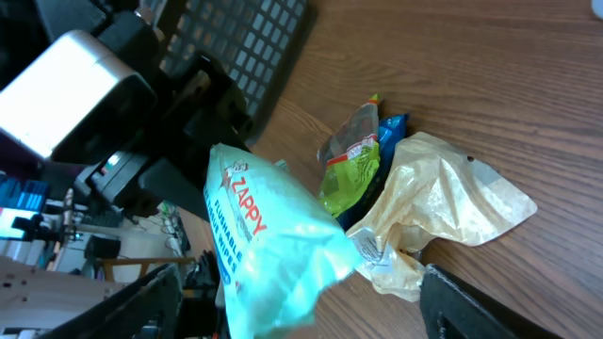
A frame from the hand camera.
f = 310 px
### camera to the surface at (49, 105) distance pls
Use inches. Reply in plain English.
The distance between the lens and the surface at (49, 105) is 3.6 inches.

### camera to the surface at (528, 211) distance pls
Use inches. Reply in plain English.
The distance between the lens and the surface at (528, 211) is 11.1 inches.

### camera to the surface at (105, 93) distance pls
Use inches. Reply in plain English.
The distance between the lens and the surface at (105, 93) is 3.8 inches.

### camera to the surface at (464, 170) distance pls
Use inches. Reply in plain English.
The distance between the lens and the surface at (464, 170) is 12.3 inches.

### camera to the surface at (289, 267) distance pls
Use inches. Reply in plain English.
The distance between the lens and the surface at (289, 267) is 3.8 inches.

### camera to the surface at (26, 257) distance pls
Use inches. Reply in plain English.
The distance between the lens and the surface at (26, 257) is 74.2 inches.

